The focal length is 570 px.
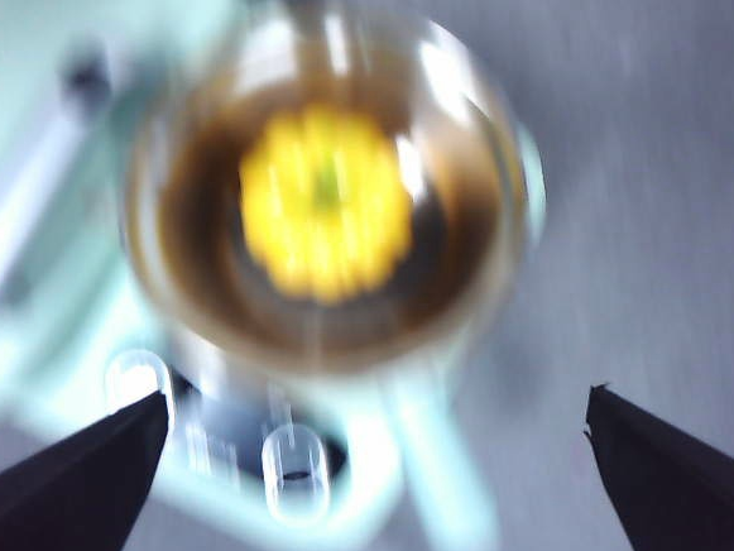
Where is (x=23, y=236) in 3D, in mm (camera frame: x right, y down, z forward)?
(-140, -16, 236)

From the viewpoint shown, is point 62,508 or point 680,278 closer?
point 62,508

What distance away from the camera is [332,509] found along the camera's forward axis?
30.0 cm

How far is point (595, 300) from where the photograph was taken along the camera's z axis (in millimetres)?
357

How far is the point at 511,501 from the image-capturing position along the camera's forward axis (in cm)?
35.7

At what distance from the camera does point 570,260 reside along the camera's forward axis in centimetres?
35.7

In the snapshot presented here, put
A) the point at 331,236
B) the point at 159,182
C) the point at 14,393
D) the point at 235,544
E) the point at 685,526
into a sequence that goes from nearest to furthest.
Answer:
the point at 685,526, the point at 159,182, the point at 331,236, the point at 14,393, the point at 235,544

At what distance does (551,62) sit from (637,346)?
0.614 ft

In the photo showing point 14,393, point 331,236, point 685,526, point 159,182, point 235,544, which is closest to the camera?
point 685,526

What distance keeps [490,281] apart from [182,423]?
0.178 m

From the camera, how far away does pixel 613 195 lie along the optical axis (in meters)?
0.357

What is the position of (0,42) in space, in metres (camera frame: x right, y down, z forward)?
(-0.161, -0.103, 0.253)

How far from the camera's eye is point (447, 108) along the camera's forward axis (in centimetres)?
22.3

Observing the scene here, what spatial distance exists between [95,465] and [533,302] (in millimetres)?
301

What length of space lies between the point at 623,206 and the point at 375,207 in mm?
191

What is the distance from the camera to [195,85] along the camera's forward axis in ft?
0.730

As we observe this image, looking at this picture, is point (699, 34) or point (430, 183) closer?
point (430, 183)

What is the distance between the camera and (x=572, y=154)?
357 millimetres

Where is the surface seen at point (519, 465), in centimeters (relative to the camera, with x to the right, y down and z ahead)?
(9.6, 11.9, 35.7)

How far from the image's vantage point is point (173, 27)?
0.823ft

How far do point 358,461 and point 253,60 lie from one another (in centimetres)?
20.2

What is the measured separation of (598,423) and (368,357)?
12.0cm

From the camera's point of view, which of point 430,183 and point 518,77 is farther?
point 518,77
